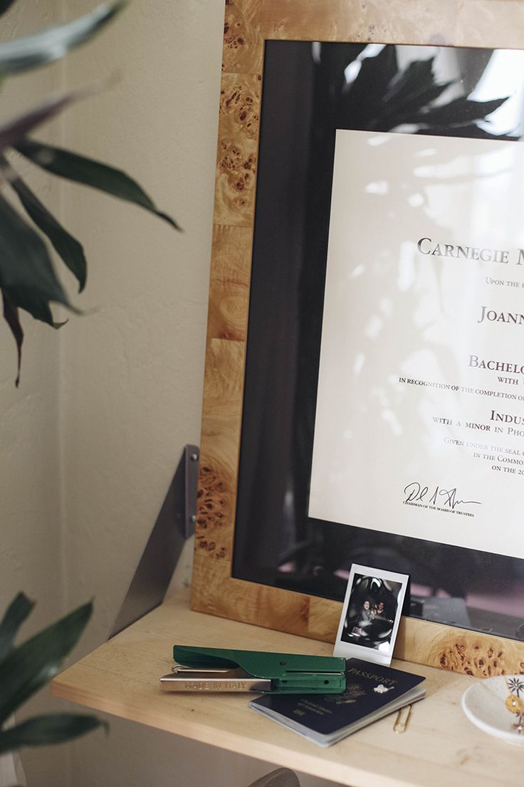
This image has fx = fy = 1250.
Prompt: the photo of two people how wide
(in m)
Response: 0.044

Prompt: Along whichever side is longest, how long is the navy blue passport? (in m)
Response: 0.145

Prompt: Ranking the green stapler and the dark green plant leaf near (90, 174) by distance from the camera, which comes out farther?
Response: green stapler

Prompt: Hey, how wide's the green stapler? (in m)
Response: 0.035

